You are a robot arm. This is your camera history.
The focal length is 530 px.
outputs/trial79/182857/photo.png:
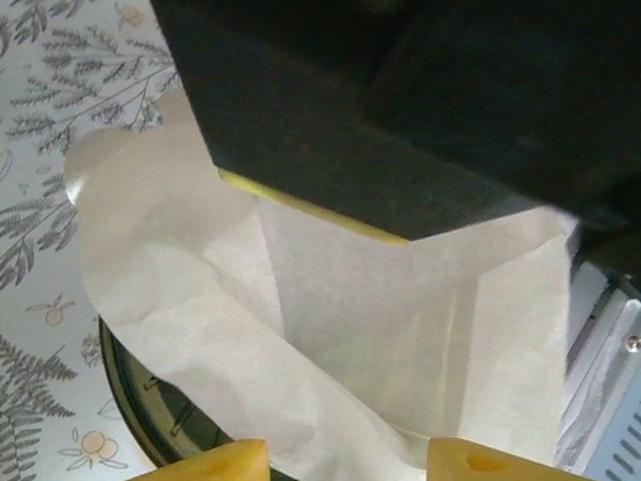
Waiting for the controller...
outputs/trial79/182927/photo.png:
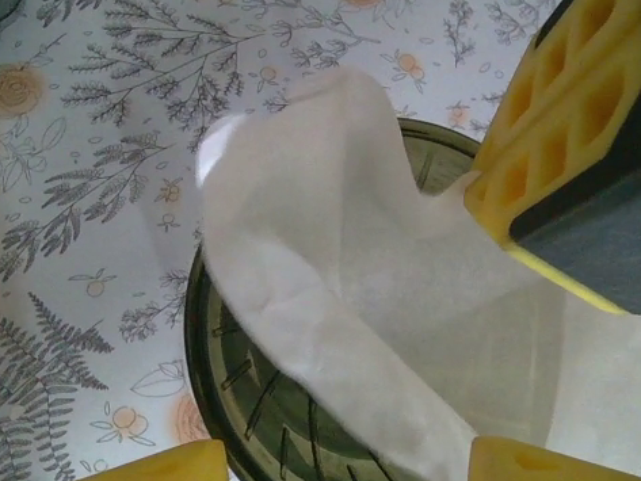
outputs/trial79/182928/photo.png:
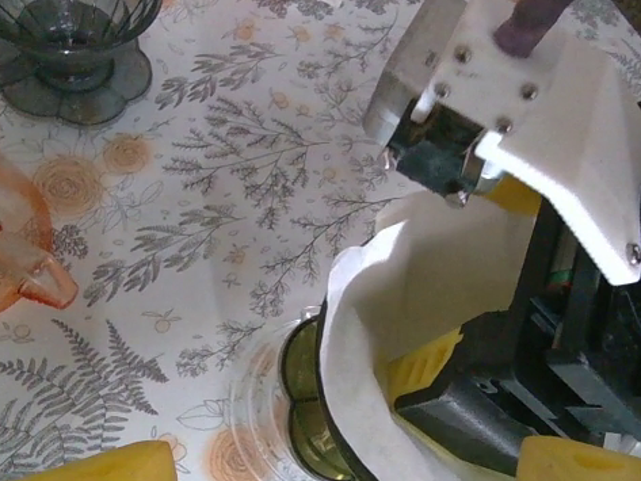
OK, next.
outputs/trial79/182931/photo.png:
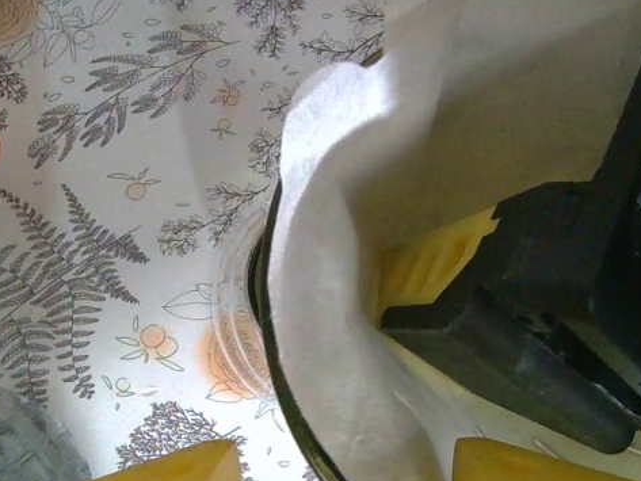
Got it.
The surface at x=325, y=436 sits 8.5 cm from the camera.
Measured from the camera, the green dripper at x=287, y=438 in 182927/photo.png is 13.0 cm away.
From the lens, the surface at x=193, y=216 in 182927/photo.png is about 29.5 cm away.
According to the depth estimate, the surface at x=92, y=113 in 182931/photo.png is 24.6 cm from the camera.
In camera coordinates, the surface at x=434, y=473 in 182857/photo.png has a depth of 8.5 cm.
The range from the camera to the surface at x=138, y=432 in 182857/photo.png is 11.3 cm.
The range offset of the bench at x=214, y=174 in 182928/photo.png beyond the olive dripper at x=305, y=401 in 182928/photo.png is 14.7 cm.
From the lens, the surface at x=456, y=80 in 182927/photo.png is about 35.9 cm away.
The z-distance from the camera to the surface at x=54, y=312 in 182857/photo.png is 27.4 cm.
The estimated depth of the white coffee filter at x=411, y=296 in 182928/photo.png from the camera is 17.6 cm.
